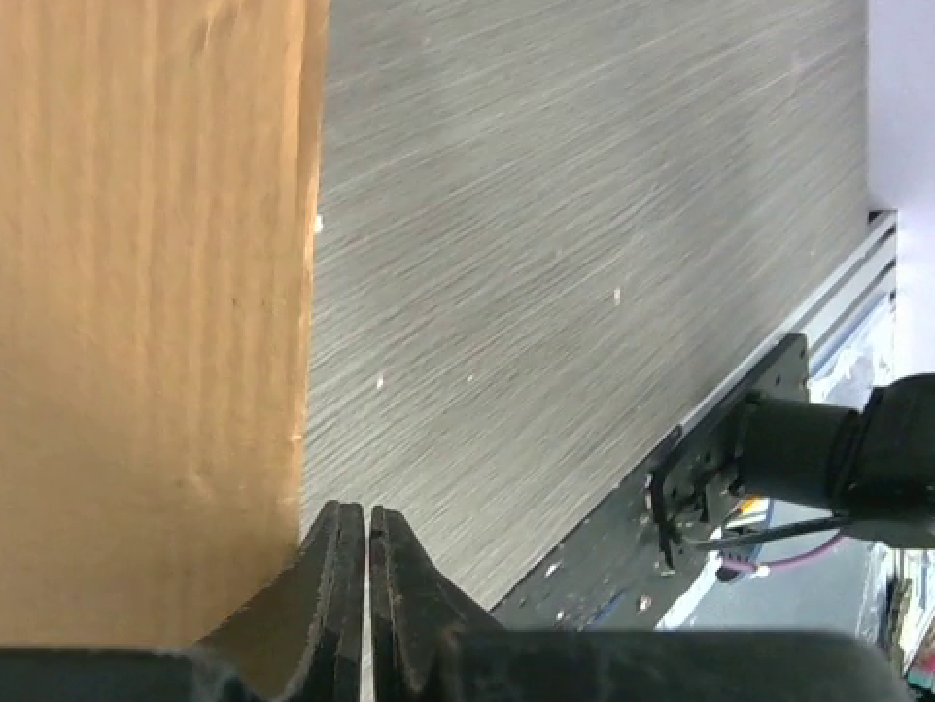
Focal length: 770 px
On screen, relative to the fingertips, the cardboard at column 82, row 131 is higher.
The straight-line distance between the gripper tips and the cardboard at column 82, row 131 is 8.3 cm.
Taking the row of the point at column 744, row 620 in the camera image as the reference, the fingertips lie above it.
